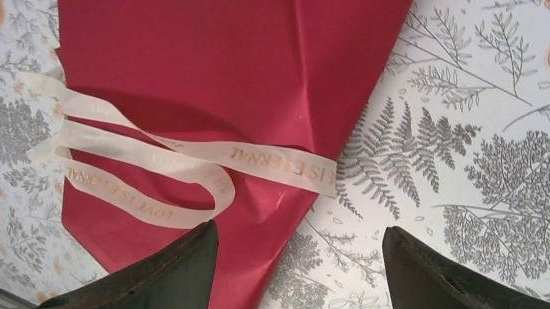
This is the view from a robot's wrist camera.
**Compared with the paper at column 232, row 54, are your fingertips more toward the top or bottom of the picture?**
bottom

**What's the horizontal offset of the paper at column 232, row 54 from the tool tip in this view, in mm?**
left 51 mm

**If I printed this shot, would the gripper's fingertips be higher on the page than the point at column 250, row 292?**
yes

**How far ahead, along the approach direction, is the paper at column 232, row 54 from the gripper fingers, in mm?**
172 mm

